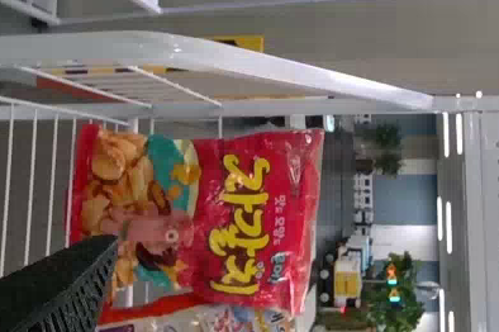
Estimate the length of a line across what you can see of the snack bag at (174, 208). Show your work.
Actual size ≈ 21.2 cm
Edge pixels: (73, 199), (313, 222)
Apparent size = √((313 − 73)² + (222 − 199)²) = 241 px
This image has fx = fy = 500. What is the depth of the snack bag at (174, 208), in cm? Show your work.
Depth = focal length × actual size ÷ apparent size = 500 × 21.2 ÷ 241 = 44.0 cm
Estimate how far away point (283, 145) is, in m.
0.466
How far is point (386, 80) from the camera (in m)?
1.797
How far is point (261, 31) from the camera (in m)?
1.598
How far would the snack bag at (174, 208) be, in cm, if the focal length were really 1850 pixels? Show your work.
Depth = focal length × actual size ÷ apparent size = 1850 × 21.2 ÷ 241 = 162.7 cm
